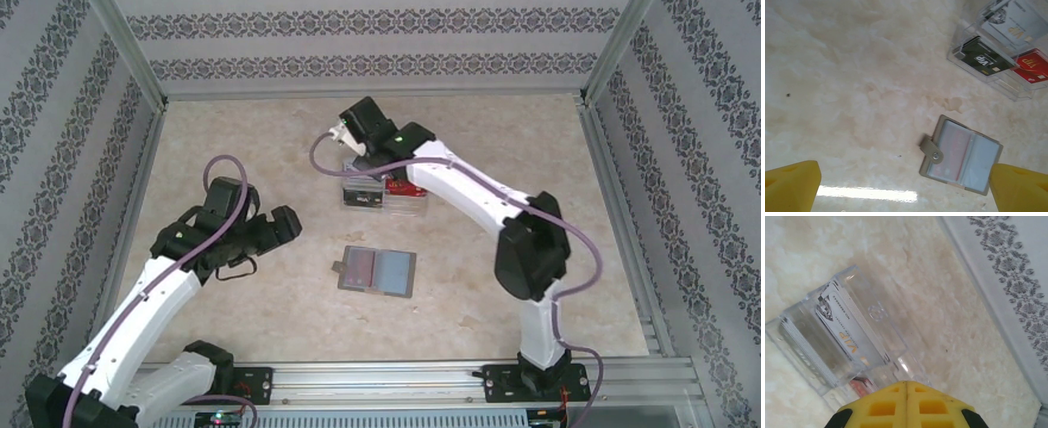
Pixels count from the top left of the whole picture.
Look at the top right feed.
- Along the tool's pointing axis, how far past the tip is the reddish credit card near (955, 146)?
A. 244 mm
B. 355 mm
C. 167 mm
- C
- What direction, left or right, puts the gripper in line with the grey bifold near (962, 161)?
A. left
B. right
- B
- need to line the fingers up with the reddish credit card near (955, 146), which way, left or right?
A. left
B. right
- B
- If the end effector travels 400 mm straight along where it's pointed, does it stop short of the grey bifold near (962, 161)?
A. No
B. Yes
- A
